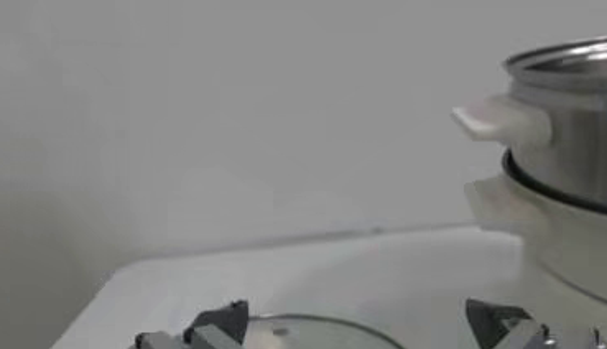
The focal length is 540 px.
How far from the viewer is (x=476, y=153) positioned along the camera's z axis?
2.109 ft

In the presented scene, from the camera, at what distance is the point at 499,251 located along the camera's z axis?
22.73 inches

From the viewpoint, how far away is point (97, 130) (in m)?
0.660

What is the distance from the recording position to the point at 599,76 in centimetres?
26.7

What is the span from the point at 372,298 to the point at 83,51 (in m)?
0.428

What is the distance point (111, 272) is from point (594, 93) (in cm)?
61.7

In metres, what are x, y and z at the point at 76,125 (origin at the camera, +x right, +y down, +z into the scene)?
(-0.270, -0.058, 0.660)

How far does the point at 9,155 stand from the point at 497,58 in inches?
23.42

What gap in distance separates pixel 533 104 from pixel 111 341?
42.5 centimetres

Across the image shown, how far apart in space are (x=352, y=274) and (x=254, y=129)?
208 mm

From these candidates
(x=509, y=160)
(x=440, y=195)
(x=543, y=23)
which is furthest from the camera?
(x=440, y=195)

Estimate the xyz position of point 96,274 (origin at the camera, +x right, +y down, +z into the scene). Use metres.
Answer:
(-0.268, 0.129, 0.712)

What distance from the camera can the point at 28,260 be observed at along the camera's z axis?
2.334 ft

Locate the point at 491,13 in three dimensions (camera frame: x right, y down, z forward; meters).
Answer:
(0.212, -0.180, 0.600)

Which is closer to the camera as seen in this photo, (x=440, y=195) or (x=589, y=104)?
(x=589, y=104)

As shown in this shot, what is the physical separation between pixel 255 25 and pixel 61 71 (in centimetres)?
23.4

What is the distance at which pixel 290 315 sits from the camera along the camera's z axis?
1.676ft

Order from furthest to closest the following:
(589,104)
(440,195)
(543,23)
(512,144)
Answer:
(440,195) → (543,23) → (512,144) → (589,104)

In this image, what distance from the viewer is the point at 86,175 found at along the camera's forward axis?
67.5cm

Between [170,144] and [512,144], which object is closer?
[512,144]

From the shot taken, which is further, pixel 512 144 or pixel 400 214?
pixel 400 214

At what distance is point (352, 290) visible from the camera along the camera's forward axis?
0.544 meters

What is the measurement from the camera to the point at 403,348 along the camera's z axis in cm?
42.9
